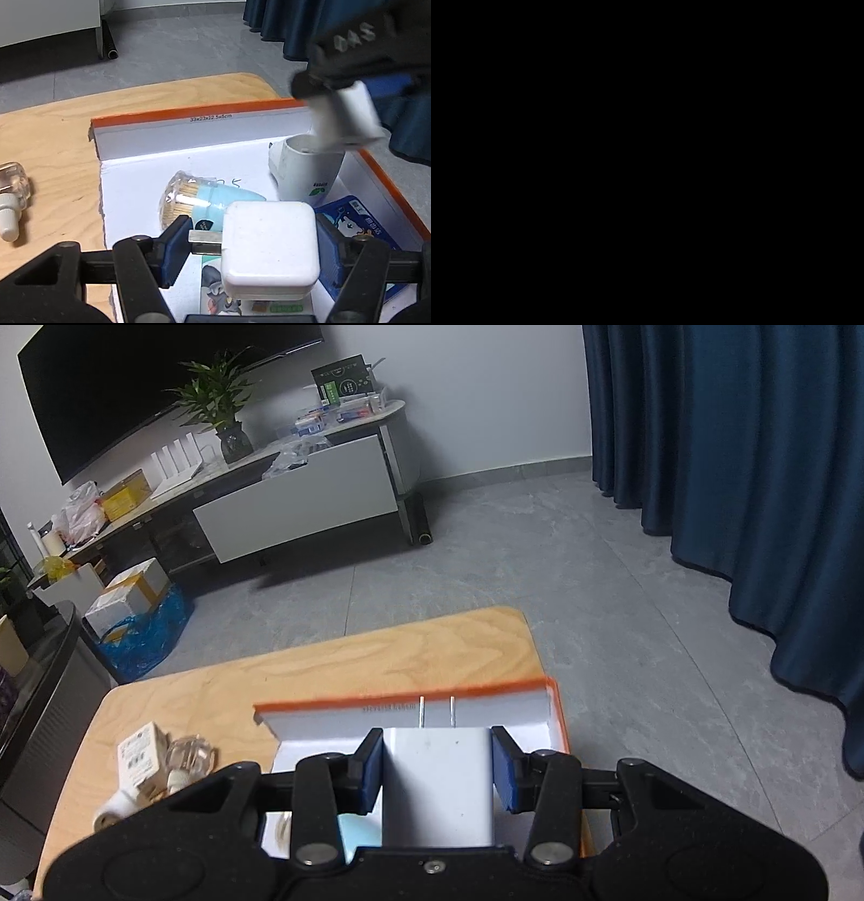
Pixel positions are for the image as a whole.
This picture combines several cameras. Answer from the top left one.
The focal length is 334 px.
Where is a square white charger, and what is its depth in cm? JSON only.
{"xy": [269, 250], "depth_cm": 12.8}
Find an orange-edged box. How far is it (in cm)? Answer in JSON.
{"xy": [182, 135], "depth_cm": 30.4}
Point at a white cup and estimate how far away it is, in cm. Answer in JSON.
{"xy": [305, 170], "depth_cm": 24.9}
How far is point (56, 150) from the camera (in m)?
0.296
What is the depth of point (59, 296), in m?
0.062
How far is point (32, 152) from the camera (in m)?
0.289
